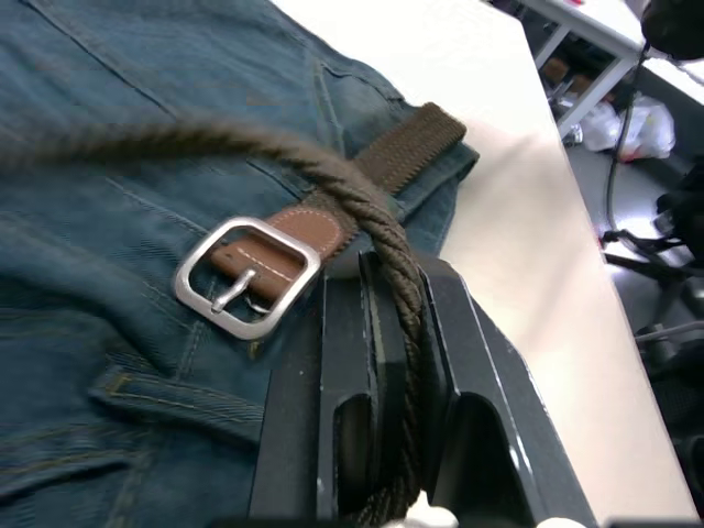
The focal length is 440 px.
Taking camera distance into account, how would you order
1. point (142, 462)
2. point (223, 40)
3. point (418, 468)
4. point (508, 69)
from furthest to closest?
point (508, 69)
point (223, 40)
point (142, 462)
point (418, 468)

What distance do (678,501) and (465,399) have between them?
22.5 cm

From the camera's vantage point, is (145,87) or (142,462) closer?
(142,462)

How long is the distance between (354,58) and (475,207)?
157 millimetres

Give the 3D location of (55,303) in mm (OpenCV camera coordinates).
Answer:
(-99, 13, 143)

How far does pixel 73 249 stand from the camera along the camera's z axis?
15.6 cm

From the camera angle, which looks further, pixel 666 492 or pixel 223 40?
pixel 223 40

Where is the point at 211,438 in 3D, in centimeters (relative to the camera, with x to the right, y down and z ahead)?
(-4.4, 5.5, 13.5)

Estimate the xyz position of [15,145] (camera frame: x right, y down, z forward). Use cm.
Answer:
(-13.8, -4.8, 17.6)

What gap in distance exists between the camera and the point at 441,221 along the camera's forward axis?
0.244 meters

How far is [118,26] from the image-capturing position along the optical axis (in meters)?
0.261

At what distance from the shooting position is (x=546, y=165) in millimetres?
362

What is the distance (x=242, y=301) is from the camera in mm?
160

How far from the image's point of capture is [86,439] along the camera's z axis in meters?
0.124

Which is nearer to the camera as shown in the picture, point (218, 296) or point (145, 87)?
point (218, 296)

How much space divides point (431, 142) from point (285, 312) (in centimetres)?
16.3

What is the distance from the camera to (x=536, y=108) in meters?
0.431

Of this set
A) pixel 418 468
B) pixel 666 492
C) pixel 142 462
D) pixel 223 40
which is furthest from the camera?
pixel 223 40

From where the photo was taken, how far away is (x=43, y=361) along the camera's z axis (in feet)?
0.434

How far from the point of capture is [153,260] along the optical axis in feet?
0.538

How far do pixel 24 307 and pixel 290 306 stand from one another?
0.283ft

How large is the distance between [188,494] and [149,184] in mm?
126

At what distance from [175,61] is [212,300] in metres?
0.175
